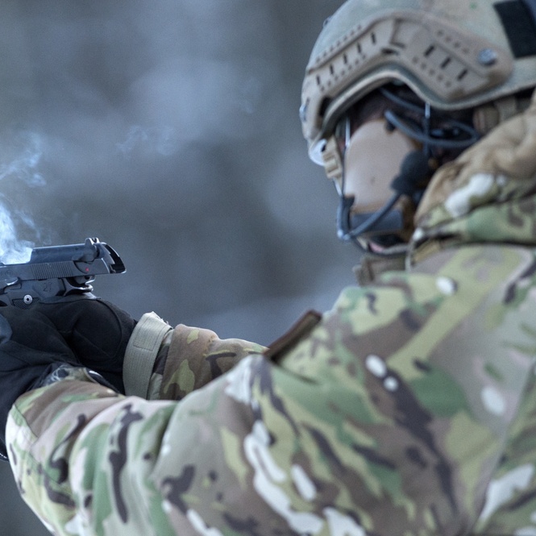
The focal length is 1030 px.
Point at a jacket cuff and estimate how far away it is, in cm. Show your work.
Position in the image: (143, 354)
Edges: (130, 395), (155, 313)
Size in the image = sqrt((155 - 130)**2 + (395 - 313)**2) = 86 px
Physical size ~ 7.9 cm
Depth = focal length * physical size / size in the image = 1030 * 7.9 / 86 = 94.6 cm
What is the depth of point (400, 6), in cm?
75.2
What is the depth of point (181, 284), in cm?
128.5
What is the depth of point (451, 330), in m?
0.629
